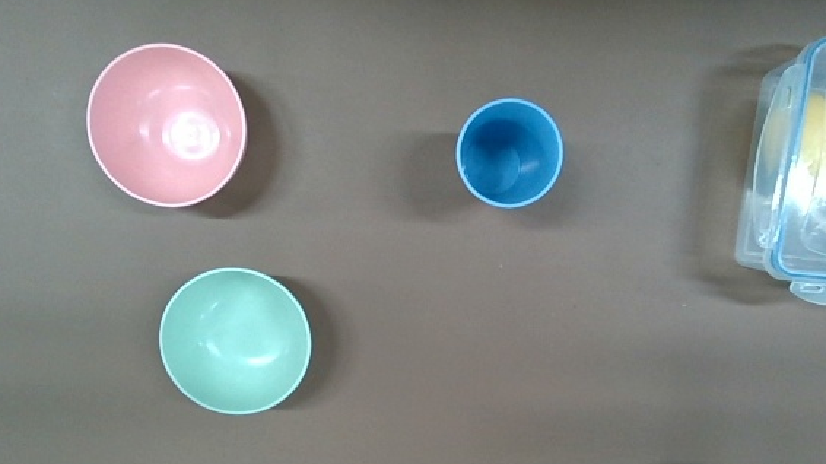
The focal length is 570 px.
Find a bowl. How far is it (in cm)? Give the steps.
Pixel: (165, 113)
Opposite edges: (166, 44), (166, 206)
Size in the image = 206 - 44 = 162 px
Actual size ≈ 13.7 cm
Depth = focal length * actual size / size in the image = 570 * 13.7 / 162 = 48.2 cm
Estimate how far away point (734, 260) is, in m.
0.562
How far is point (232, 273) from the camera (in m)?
0.520
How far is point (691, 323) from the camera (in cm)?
57.0
